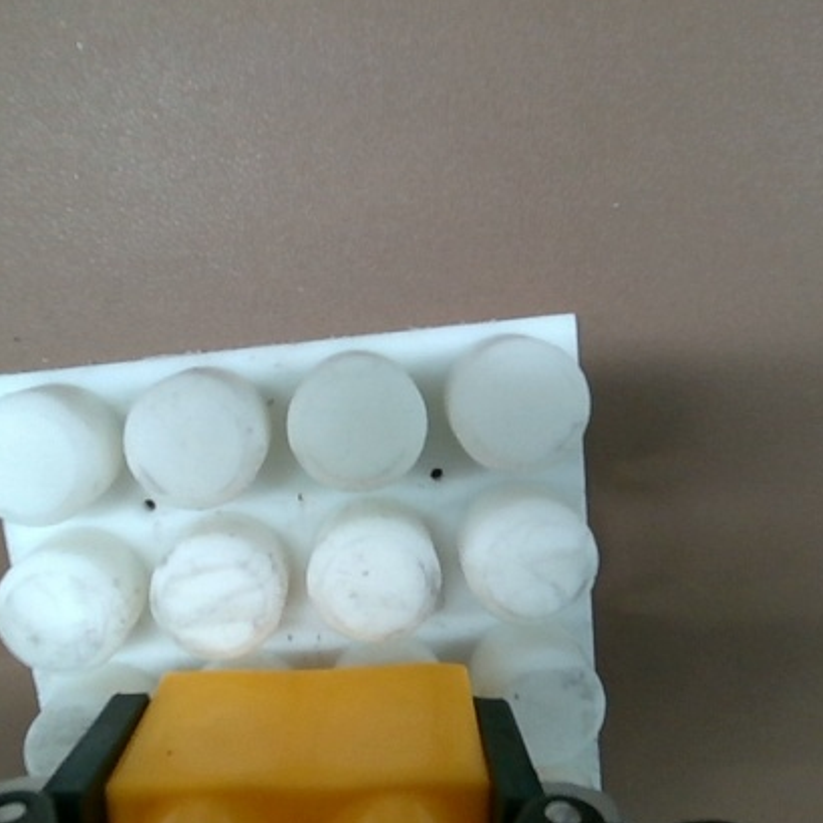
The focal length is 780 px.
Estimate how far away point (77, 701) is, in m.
0.16
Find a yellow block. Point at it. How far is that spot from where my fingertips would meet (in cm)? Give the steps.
Where the fingertips would meet: at (309, 732), depth ≈ 16.4 cm
Yellow block: at (292, 789), depth ≈ 11.8 cm
Ahead = object depth - fingertip depth = 11.8 - 16.4 = -4.6 cm
Right of the fingertips ≈ 0.0 cm
Down from the fingertips ≈ -0.9 cm
Straight-line distance = sqrt(ahead^2 + right^2 + down^2) = sqrt((-4.6)^2 + 0.0^2 + (-0.9)^2) = 4.7 cm
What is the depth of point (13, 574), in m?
0.15
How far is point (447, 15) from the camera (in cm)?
14.8
